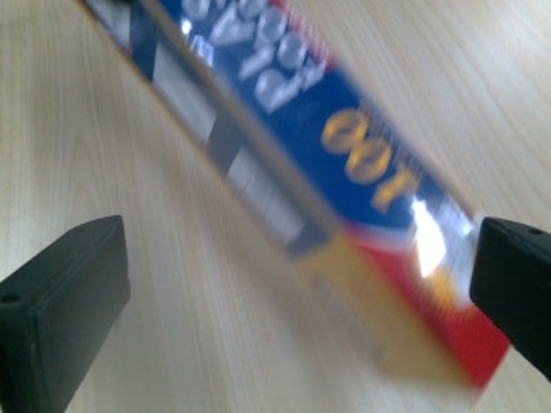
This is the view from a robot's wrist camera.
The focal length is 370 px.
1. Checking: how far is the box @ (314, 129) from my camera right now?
14.2 centimeters.
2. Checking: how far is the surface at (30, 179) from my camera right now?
24.8 centimeters.
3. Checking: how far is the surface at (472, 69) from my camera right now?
28.4 centimeters.
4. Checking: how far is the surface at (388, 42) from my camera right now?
29.8 centimeters.
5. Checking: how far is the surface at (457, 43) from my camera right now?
29.6 centimeters.
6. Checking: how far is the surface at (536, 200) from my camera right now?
23.8 centimeters.
